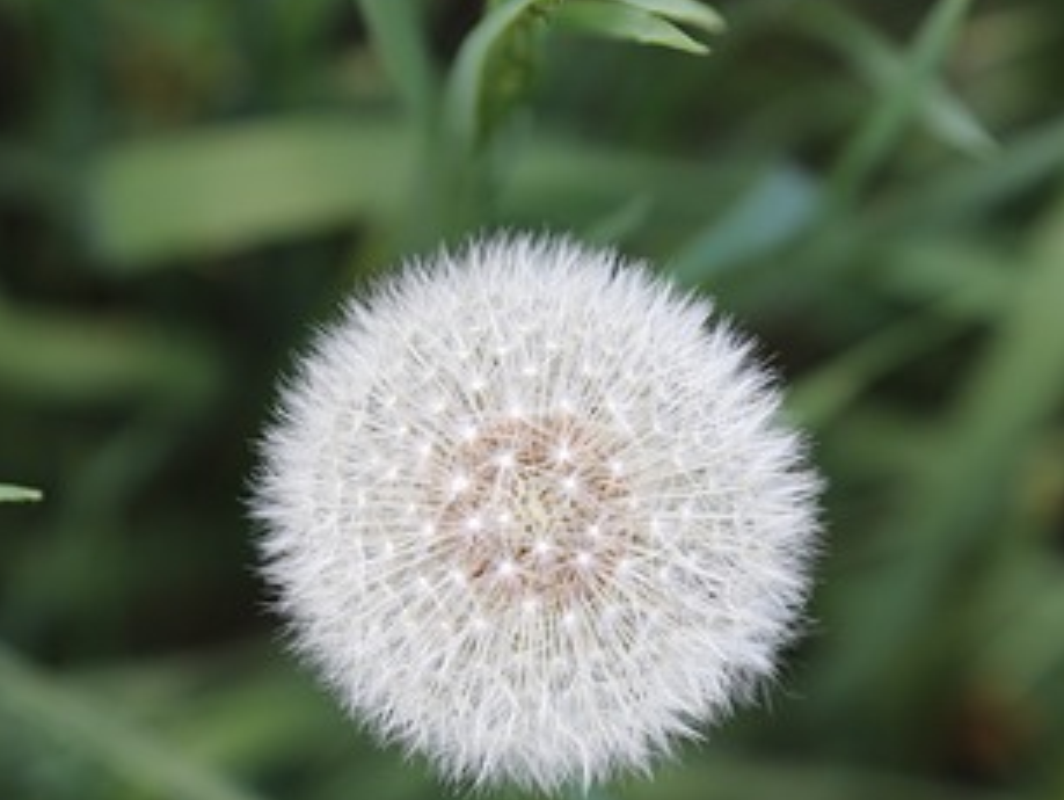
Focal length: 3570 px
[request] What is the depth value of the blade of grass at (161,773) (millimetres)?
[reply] 332 millimetres
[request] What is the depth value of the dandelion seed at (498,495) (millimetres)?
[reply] 277 millimetres
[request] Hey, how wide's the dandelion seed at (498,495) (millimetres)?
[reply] 43 millimetres
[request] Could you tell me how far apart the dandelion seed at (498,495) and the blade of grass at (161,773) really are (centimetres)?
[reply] 7 centimetres
